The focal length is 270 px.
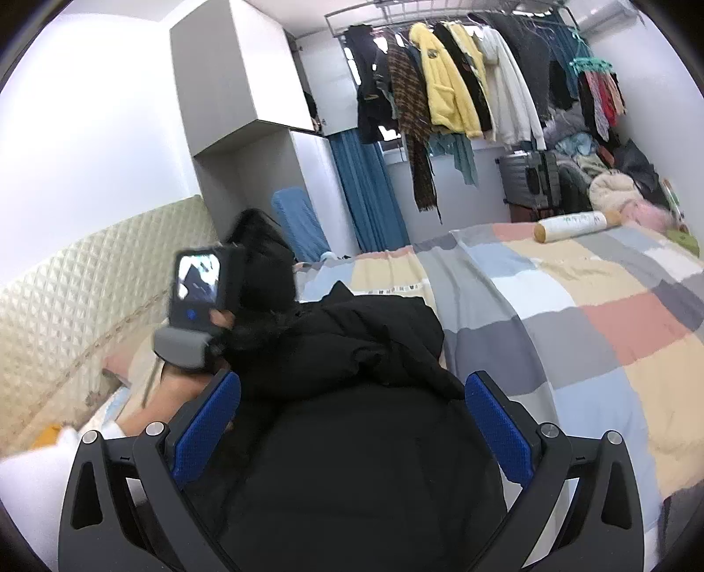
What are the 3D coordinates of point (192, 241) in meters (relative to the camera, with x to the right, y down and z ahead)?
(-0.727, -0.239, 1.087)

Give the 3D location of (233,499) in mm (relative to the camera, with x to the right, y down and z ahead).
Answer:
(-123, 219, 206)

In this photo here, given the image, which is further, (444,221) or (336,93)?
(444,221)

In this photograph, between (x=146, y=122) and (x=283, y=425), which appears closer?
(x=283, y=425)

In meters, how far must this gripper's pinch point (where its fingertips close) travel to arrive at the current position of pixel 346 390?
0.241

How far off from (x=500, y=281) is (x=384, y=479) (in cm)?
49.6

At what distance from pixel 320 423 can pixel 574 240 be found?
0.856 metres

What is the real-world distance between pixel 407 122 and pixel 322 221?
0.803m

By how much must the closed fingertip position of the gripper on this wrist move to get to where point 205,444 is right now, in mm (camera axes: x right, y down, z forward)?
(-53, 17, -53)

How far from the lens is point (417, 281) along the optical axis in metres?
0.688

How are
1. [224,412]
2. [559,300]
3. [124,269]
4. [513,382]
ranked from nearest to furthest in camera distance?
1. [224,412]
2. [513,382]
3. [559,300]
4. [124,269]

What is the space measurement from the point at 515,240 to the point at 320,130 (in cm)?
171.0

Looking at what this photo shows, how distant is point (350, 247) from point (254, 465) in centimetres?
192.4

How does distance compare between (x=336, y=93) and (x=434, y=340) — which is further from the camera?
(x=336, y=93)

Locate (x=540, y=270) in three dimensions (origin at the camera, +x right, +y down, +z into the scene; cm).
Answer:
(45.2, -5.4, 52.5)

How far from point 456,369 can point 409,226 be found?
2044 mm

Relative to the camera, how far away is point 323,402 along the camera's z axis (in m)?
0.344

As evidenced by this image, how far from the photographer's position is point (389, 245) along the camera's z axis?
226.4 centimetres

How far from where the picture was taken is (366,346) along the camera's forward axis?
1.151 feet

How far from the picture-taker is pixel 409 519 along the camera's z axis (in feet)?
0.555

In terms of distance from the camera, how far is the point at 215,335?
0.210 metres

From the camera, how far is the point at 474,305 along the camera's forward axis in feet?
1.651

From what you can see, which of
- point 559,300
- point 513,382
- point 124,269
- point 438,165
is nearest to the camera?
point 513,382

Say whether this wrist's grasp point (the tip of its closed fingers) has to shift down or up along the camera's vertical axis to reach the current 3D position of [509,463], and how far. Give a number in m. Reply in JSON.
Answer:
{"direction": "down", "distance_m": 0.020}

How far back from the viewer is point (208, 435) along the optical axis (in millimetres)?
79

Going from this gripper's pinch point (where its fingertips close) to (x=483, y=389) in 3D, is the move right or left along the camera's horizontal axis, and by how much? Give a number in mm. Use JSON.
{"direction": "right", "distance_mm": 52}

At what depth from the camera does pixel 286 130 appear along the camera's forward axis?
4.333ft
